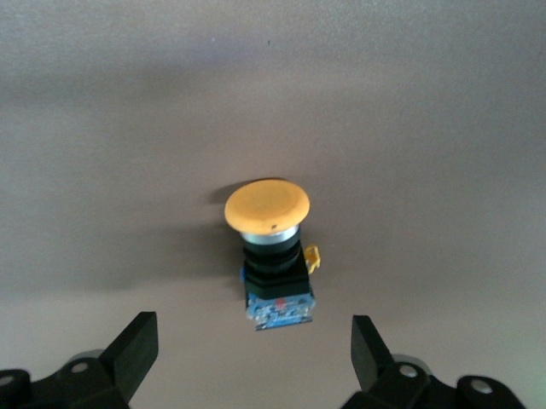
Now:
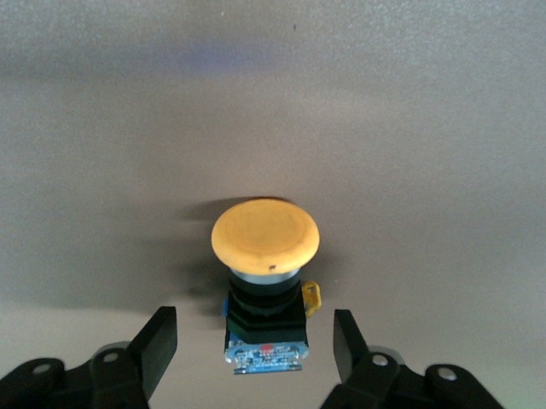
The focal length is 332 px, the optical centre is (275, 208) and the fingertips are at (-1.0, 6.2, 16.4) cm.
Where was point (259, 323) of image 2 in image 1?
[271, 280]
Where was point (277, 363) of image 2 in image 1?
[290, 316]
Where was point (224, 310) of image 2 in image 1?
[242, 276]
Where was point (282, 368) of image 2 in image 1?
[295, 321]
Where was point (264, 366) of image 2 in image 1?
[280, 320]
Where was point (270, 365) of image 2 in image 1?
[285, 319]
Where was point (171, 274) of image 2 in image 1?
[197, 253]
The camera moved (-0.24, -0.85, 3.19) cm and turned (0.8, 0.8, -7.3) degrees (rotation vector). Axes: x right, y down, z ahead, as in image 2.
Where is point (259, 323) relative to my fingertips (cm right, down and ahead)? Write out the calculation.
In image 1: (271, 280)
Lens distortion: small
Without the rotation = (271, 280) rotated by (-0.8, -0.8, 7.3) degrees = (257, 283)
Shift in y = 283 - 323 = -40 px
Pixels from centre = 283 - 208 = 75 px
Depth = (focal length * move down - pixels from centre * move ahead) / shift = (332 * (-0.85) - 75 * 3.19) / (-40) = (-282.2 - 239.25) / (-40) = -521.45 / (-40) = 13.0 cm
Right of the camera = (x - centre x) * depth / focal length = (259 - 275) * 13.0 / 332 = -0.6 cm
Down from the camera = (y - centre y) * depth / focal length = (323 - 208) * 13.0 / 332 = 4.5 cm
From the fingertips = (right, down, depth) - fingertips = (-0.6, 4.5, 13.0) - (-1.0, 6.2, 16.4) = (0.4, -1.7, -3.4) cm
Is that point where the fingertips would close? no
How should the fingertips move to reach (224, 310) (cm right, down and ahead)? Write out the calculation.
In image 1: (242, 276)
Lens distortion: small
Without the rotation = (242, 276) rotated by (-0.8, -0.8, 7.3) degrees = (229, 276)
Shift in y = 276 - 310 = -34 px
Pixels from centre = 276 - 208 = 68 px
Depth = (focal length * move down - pixels from centre * move ahead) / shift = (332 * (-0.85) - 68 * 3.19) / (-34) = (-282.2 - 216.92) / (-34) = -499.12 / (-34) = 14.7 cm
Right of the camera = (x - centre x) * depth / focal length = (224 - 275) * 14.7 / 332 = -2.3 cm
Down from the camera = (y - centre y) * depth / focal length = (310 - 208) * 14.7 / 332 = 4.5 cm
From the fingertips = (right, down, depth) - fingertips = (-2.3, 4.5, 14.7) - (-1.0, 6.2, 16.4) = (-1.3, -1.7, -1.7) cm
Is that point where the fingertips would close? no
